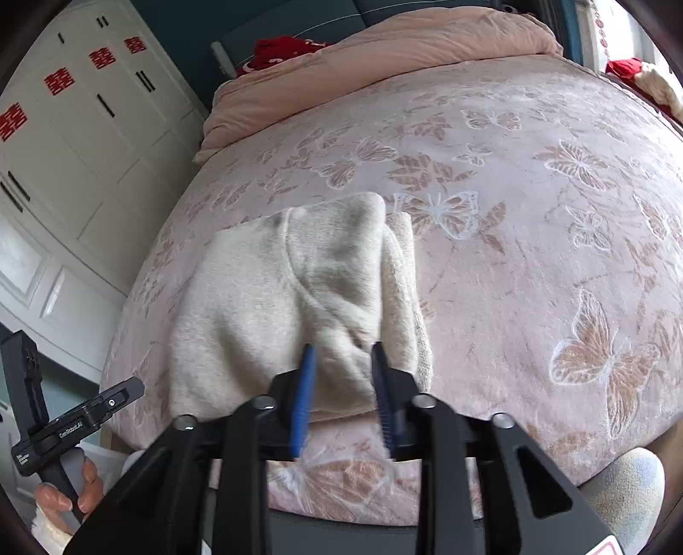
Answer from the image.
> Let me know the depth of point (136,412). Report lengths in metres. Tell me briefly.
Depth: 0.297 metres.
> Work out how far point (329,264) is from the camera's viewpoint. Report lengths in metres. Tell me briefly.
0.221 metres.
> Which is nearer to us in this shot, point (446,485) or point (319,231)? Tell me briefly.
Looks like point (446,485).
